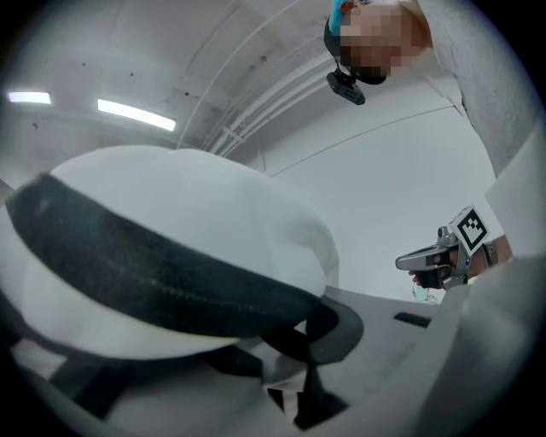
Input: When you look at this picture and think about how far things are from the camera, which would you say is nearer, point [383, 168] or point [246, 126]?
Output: point [383, 168]
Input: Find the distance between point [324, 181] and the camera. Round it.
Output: 1.21m
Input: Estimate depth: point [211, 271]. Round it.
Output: 0.05m
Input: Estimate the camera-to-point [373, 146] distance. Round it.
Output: 0.91m
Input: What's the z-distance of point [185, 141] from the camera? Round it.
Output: 2.29m
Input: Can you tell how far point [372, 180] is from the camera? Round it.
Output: 0.91m
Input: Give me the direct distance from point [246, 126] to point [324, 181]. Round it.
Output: 1.24m
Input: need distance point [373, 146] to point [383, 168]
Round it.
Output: 0.24m
